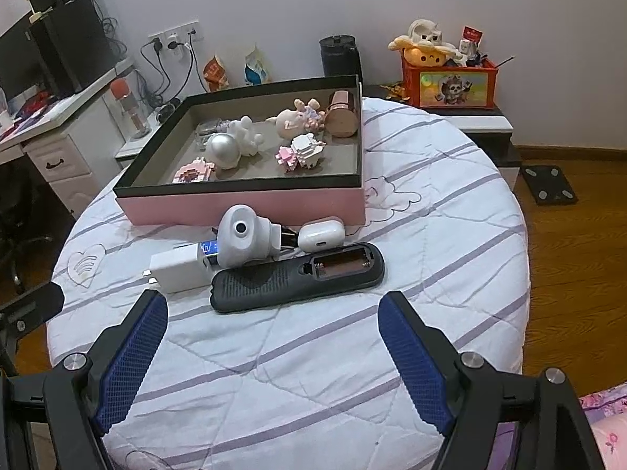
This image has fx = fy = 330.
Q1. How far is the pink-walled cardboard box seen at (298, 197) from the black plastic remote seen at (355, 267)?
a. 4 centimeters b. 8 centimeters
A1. b

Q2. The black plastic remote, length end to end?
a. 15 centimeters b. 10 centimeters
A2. a

